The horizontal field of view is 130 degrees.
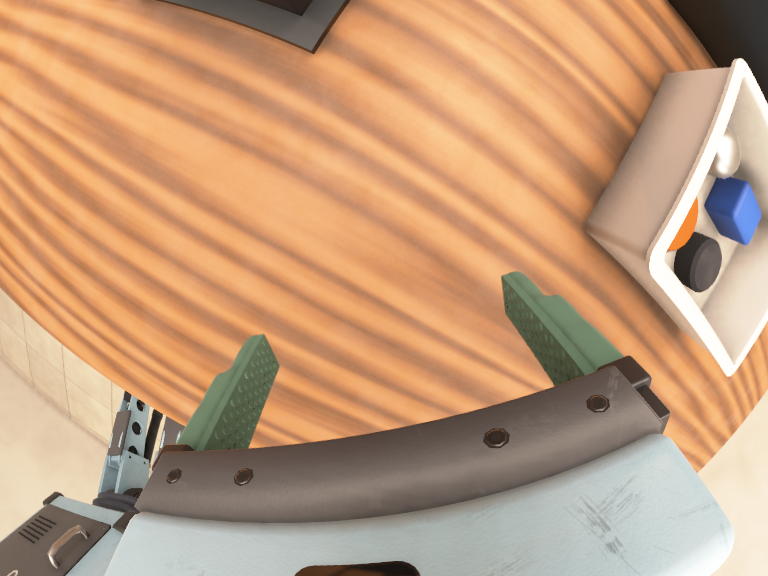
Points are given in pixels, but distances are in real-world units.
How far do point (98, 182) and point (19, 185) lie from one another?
0.151 metres

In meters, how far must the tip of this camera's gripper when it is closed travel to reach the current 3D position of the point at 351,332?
0.127

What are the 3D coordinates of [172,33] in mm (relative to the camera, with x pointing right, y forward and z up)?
(-164, 174, 197)

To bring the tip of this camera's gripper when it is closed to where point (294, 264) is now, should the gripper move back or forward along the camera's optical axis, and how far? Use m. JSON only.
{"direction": "forward", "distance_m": 0.099}

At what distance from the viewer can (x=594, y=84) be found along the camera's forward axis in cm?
19.6

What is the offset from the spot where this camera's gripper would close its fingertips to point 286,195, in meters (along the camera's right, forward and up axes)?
(-0.070, 0.079, 0.083)

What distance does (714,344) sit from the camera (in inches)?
7.38

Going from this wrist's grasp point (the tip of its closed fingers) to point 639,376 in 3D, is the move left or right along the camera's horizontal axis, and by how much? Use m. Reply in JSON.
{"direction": "right", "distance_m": 0.063}

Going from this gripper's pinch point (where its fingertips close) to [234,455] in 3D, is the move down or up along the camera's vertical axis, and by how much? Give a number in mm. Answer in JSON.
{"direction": "down", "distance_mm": 21}

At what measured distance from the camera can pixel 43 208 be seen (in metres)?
0.218

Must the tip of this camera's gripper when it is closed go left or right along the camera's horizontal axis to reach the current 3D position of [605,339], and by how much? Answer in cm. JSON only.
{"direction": "right", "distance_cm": 6.5}

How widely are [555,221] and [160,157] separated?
1.036 ft

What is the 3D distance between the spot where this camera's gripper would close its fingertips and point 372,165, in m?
0.124

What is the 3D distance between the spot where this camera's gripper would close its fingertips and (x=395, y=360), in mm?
142

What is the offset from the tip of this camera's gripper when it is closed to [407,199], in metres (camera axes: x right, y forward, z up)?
(0.017, 0.082, 0.079)

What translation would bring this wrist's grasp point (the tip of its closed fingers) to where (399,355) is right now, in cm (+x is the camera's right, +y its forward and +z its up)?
(1.3, 13.2, -4.1)

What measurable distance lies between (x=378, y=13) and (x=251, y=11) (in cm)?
8.9

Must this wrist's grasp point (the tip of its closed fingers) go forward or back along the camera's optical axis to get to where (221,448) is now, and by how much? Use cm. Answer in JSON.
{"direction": "back", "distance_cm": 5.7}

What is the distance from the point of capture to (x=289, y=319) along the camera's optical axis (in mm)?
269

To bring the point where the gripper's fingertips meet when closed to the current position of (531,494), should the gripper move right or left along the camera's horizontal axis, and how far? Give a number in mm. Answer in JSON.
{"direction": "right", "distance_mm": 22}
